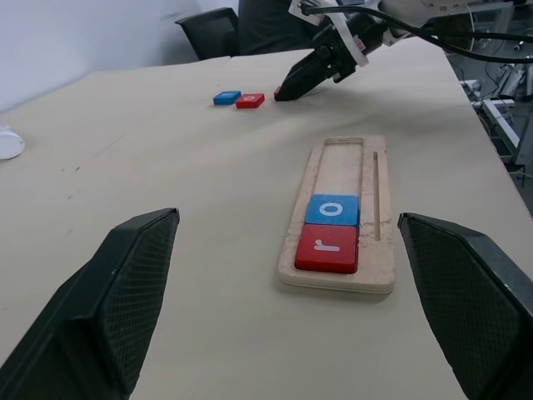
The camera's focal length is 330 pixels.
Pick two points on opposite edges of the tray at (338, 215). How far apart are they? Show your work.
Actual size ≈ 6.0 cm
Endpoints: (291, 215), (389, 215)
Size in the image = 389 - 291 = 98 px
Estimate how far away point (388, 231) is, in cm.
18.6
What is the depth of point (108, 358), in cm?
6.0
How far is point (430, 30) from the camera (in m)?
0.31
